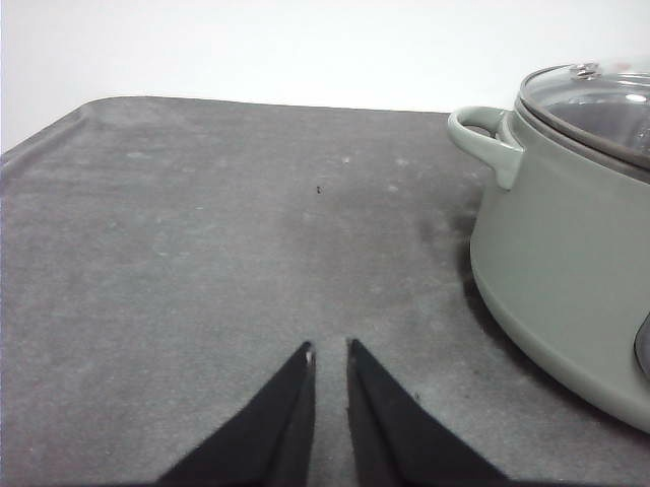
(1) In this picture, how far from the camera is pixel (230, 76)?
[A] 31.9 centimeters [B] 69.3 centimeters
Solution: B
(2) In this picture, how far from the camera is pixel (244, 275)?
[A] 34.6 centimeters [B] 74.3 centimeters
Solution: A
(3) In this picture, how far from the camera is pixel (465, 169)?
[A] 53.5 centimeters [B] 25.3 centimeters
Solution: A
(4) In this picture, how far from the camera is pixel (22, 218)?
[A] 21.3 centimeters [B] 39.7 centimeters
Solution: B
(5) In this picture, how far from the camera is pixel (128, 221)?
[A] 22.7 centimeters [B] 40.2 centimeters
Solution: B
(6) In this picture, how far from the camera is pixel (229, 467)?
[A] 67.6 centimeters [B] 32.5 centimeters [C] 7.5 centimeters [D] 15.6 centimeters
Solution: C
